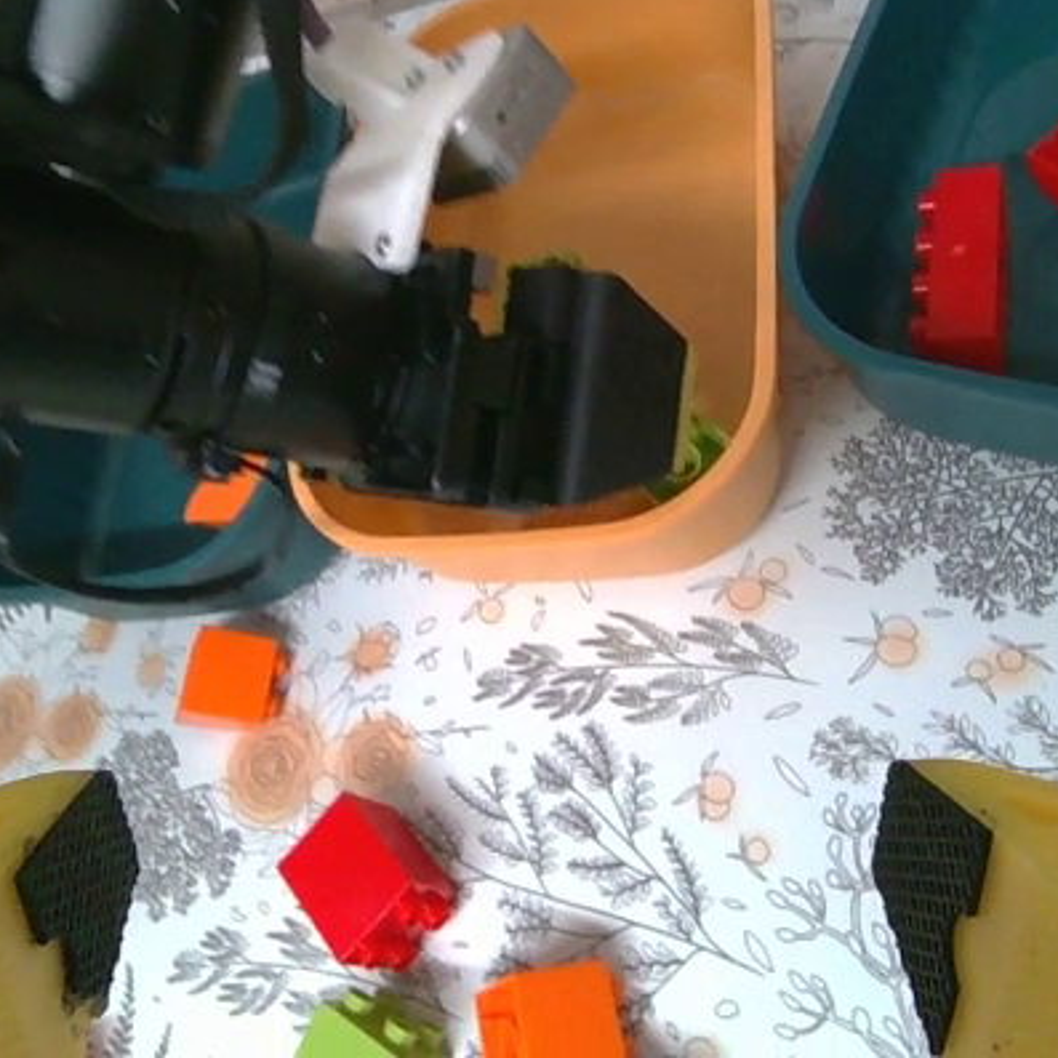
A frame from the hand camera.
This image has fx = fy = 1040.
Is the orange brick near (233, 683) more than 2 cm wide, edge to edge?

yes

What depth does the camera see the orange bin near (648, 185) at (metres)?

~0.422 m

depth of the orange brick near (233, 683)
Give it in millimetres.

~376 mm

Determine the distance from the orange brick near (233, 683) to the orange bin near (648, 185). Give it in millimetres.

~251 mm

